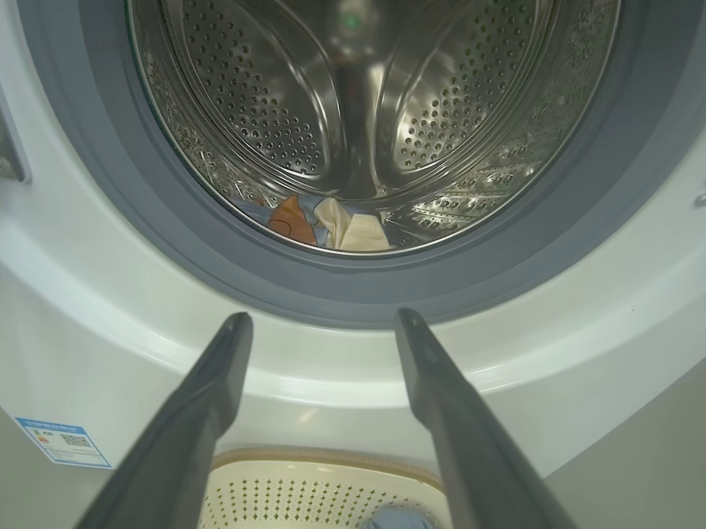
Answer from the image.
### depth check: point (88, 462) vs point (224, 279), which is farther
I think point (88, 462).

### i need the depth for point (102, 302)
9.0 inches from the camera.

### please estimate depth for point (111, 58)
Close to 6.2 inches.

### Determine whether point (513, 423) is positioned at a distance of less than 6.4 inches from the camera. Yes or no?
no

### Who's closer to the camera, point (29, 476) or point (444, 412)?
The closer one is point (444, 412).

